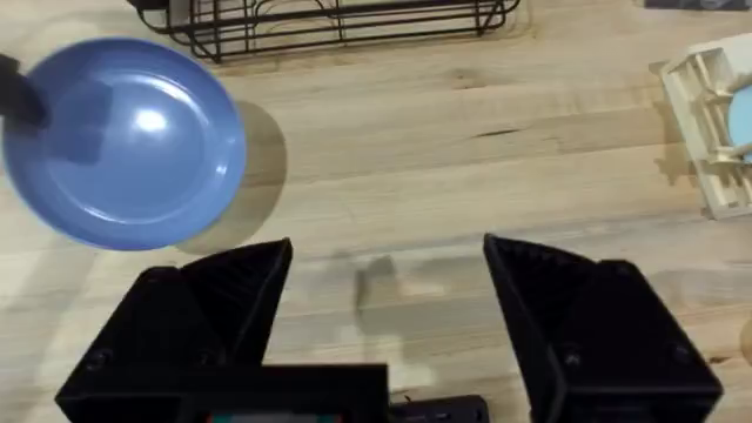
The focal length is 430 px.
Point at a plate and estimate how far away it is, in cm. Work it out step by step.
Position in the image: (123, 140)
Opposite edges: (83, 243), (169, 47)
Apparent size = √((169 − 83)² + (243 − 47)²) = 214 px
True size ≈ 17.0 cm
Depth = focal length × true size ÷ apparent size = 430 × 17.0 ÷ 214 = 34.2 cm
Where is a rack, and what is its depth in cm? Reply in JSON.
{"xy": [341, 24], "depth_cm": 52.2}
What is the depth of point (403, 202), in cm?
48.8
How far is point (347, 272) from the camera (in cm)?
47.6
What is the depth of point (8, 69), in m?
0.272
